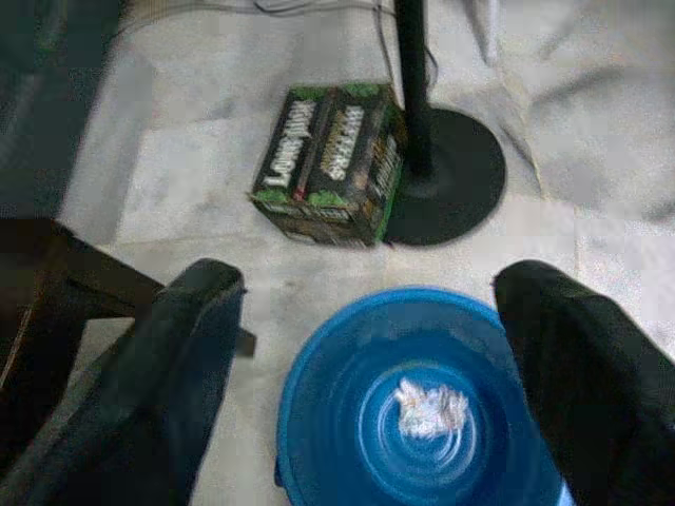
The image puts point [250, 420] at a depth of 68 cm.
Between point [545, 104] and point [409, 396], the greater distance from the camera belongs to point [545, 104].
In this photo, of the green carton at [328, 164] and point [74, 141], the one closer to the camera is the green carton at [328, 164].
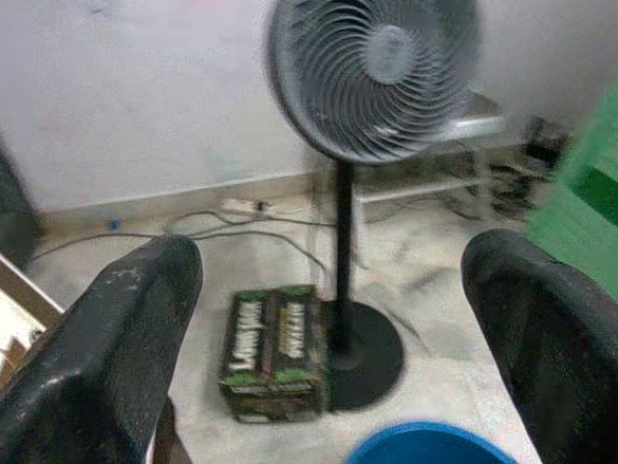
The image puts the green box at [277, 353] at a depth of 81 cm.
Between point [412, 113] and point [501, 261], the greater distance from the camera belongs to point [412, 113].
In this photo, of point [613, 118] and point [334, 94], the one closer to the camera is point [334, 94].
